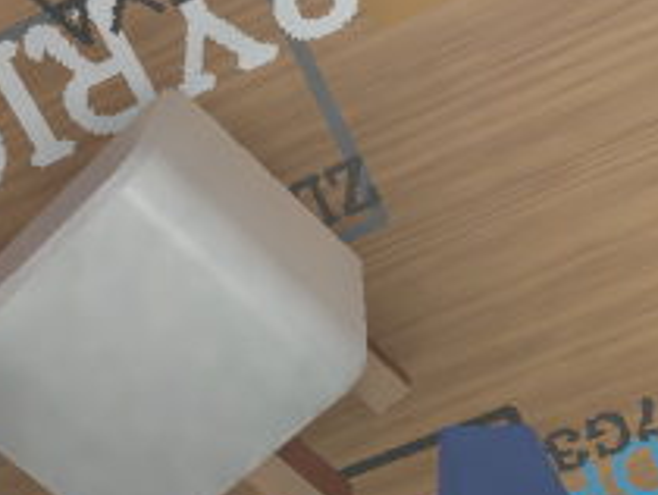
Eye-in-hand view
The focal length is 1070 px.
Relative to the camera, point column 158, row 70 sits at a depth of 0.14 metres.
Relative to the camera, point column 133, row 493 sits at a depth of 0.13 metres.
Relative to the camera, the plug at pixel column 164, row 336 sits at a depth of 0.12 metres.
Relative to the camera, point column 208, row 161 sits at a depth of 0.13 metres.
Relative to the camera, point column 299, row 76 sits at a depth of 0.15 metres.
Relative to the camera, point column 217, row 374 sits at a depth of 0.12 metres.
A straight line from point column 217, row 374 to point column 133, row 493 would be 0.02 metres long.
